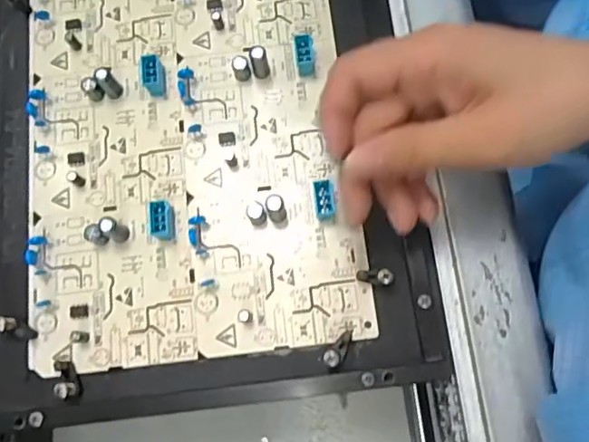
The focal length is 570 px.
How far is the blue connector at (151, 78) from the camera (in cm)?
34.1
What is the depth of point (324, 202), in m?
0.32
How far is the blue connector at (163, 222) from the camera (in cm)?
31.9
